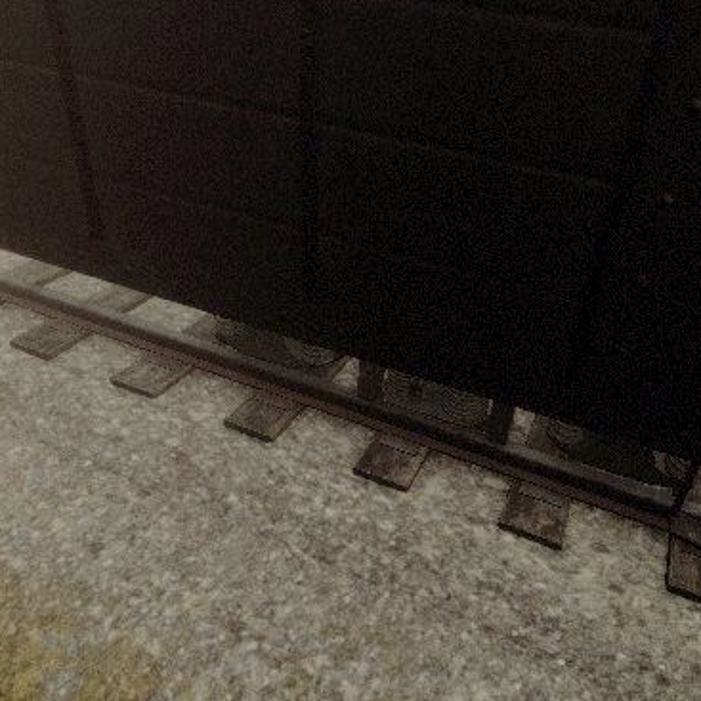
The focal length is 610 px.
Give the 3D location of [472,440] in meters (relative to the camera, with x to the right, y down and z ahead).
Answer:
(0.83, 0.59, 4.00)

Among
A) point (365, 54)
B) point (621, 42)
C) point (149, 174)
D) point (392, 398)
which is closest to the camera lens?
point (621, 42)

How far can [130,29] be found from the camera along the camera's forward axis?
2811mm

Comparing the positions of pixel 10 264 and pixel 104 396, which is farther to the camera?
pixel 10 264

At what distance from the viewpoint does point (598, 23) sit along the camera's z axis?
1933 millimetres

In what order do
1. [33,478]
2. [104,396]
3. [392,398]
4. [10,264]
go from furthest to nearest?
[10,264] > [104,396] > [33,478] > [392,398]

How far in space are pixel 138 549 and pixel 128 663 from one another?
2.12ft

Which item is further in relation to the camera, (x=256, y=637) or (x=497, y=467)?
(x=497, y=467)

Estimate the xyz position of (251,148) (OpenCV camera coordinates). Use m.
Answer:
(-0.44, -0.93, 2.83)

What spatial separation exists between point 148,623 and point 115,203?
2210 mm

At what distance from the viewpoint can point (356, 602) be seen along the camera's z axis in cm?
347

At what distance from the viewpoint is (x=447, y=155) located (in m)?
2.41

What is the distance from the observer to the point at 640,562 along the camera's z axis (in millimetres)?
3484

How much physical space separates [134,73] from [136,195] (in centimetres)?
62

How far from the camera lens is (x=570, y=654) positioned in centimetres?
317

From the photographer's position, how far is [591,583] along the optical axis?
3.38 m

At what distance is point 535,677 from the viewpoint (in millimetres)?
3110

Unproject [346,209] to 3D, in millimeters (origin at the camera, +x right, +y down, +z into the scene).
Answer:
(-2, -644, 2759)

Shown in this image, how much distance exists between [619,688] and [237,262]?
115 inches

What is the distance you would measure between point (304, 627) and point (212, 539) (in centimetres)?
81

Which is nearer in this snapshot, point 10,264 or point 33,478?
point 33,478

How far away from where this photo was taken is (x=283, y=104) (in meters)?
2.64

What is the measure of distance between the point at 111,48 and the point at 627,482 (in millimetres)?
3680
